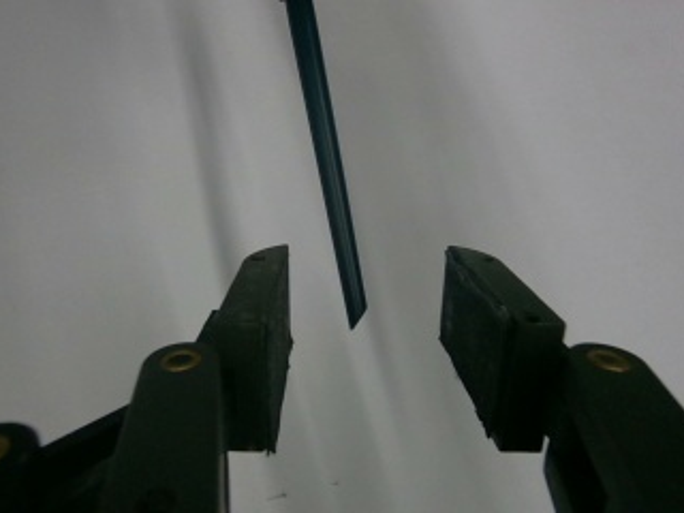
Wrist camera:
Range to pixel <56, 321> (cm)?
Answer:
14.8 centimetres
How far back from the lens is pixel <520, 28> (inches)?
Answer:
9.3 inches
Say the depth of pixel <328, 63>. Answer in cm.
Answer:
20.5 centimetres
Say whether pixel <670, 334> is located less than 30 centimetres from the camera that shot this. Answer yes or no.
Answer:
yes
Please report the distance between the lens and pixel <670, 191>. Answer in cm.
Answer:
22.3 centimetres
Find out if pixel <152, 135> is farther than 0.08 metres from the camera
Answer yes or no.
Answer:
yes
